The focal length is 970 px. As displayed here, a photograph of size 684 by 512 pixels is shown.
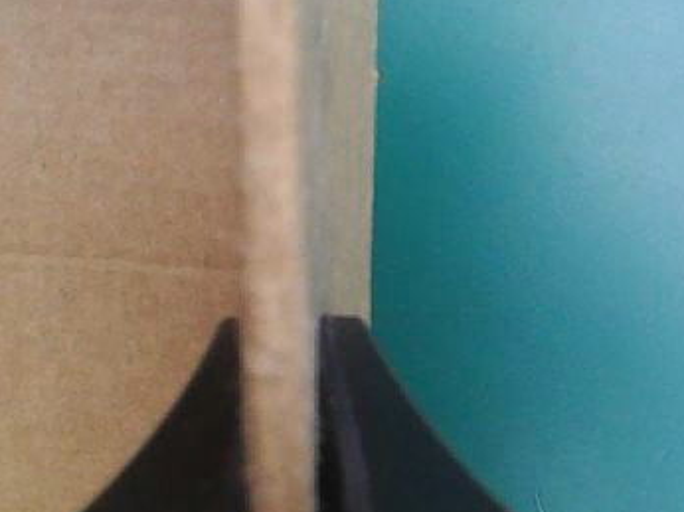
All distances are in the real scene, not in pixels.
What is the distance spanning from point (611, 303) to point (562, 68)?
6.6cm

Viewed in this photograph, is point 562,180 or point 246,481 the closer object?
point 246,481

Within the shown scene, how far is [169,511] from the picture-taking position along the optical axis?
3.14 inches

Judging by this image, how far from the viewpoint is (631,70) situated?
0.883 feet

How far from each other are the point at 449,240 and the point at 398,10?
0.228 ft

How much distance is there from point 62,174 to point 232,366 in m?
0.08

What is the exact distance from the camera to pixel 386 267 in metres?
0.29

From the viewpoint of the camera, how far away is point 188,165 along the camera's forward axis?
0.537 feet

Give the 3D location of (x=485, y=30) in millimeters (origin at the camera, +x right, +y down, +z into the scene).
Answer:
(42, -65, 279)

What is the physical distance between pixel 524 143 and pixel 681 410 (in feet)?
0.26

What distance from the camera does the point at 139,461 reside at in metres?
0.09

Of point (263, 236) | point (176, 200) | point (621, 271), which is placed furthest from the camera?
point (621, 271)

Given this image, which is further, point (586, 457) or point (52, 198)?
point (586, 457)

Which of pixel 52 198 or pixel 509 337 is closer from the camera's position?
pixel 52 198

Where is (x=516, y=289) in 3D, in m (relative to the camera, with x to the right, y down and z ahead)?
(0.049, 0.009, 0.280)

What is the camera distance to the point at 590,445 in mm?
276

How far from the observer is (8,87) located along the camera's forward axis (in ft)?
0.53

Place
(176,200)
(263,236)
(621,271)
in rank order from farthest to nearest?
1. (621,271)
2. (176,200)
3. (263,236)

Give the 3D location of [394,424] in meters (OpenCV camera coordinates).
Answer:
(0.005, 0.016, 0.095)

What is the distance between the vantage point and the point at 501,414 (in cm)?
28.2

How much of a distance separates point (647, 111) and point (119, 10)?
16.4cm

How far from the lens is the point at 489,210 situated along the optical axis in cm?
28.1

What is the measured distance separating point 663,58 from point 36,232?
0.18 meters
